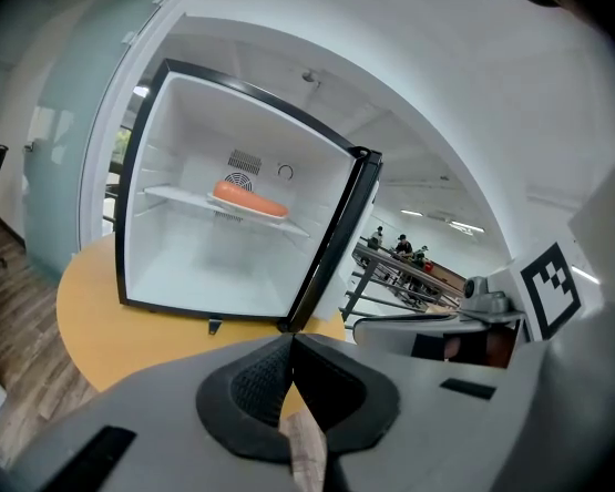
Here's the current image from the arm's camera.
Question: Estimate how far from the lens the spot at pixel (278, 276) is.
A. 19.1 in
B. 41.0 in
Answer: A.

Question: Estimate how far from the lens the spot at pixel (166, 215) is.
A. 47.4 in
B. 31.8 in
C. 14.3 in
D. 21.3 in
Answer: C.

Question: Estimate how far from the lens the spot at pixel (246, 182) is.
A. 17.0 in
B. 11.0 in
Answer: A.

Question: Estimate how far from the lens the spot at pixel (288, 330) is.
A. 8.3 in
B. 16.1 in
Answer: B.

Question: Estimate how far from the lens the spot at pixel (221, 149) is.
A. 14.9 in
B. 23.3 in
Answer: A.

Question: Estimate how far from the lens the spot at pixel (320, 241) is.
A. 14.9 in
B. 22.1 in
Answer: A.

